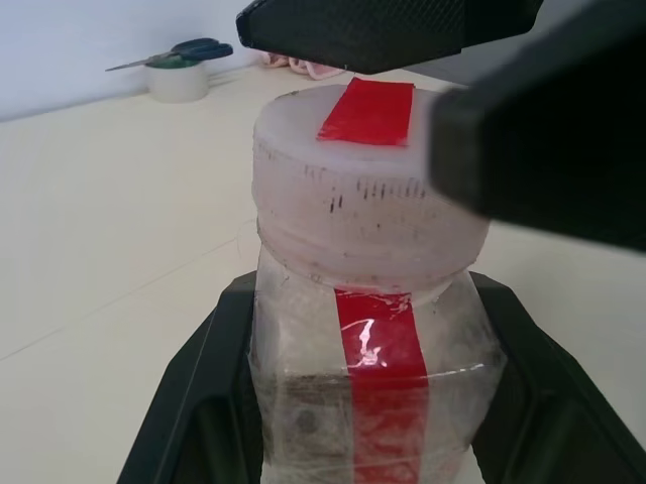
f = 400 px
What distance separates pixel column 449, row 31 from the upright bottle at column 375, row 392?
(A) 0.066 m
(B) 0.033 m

A

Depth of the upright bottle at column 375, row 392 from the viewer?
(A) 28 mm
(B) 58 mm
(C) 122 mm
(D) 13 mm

B

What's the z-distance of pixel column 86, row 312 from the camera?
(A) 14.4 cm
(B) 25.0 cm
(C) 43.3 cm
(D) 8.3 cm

B

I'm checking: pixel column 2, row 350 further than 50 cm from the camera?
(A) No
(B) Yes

A

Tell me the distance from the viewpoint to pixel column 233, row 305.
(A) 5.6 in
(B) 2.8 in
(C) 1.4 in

B

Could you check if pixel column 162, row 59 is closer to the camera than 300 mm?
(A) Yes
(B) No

B

